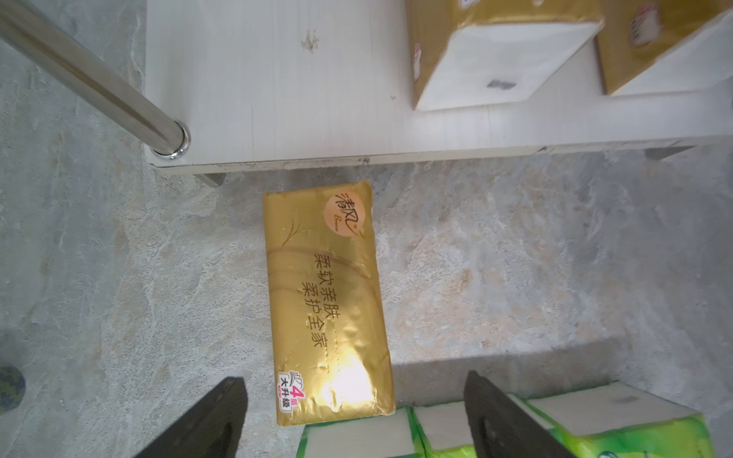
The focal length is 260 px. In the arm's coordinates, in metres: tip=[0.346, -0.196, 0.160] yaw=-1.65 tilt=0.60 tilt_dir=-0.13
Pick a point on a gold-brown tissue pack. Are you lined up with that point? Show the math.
Gold-brown tissue pack: at (329, 334)
Where the gripper would land if lowered straight down: (353, 331)
Offset right in the picture ≈ -0.017 m
Offset up in the picture ≈ -0.001 m
Picture right, in the arm's axes = (cos(yaw), sin(yaw)) = (cos(-1.65), sin(-1.65)) = (-0.079, -0.997)
Picture up, in the arm's axes = (-sin(yaw), cos(yaw)) = (0.997, -0.079)
Move = offset right × picture right + offset up × picture up = -0.017 × (-0.079, -0.997) + (-0.001) × (0.997, -0.079) = (0.000, 0.017) m
New position = tip + move = (0.346, -0.196) + (0.000, 0.017) = (0.346, -0.179) m
Distance to move = √(0.000² + 0.017²) = 0.017 m
Lined up (within 0.02 m)? 0.017 < 0.02, so yes
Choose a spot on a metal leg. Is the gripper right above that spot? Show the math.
Metal leg: at (212, 180)
Where the gripper would land if lowered straight down: (353, 331)
Offset right in the picture ≈ -0.134 m
Offset up in the picture ≈ 0.121 m
Picture right, in the arm's axes = (cos(yaw), sin(yaw)) = (cos(-1.65), sin(-1.65)) = (-0.079, -0.997)
Picture up, in the arm's axes = (-sin(yaw), cos(yaw)) = (0.997, -0.079)
Move = offset right × picture right + offset up × picture up = -0.134 × (-0.079, -0.997) + 0.121 × (0.997, -0.079) = (0.131, 0.124) m
New position = tip + move = (0.346, -0.196) + (0.131, 0.124) = (0.477, -0.072) m
Distance to move = √(0.131² + 0.124²) = 0.180 m
Lined up (within 0.02 m)? 0.180 ≥ 0.02, so no
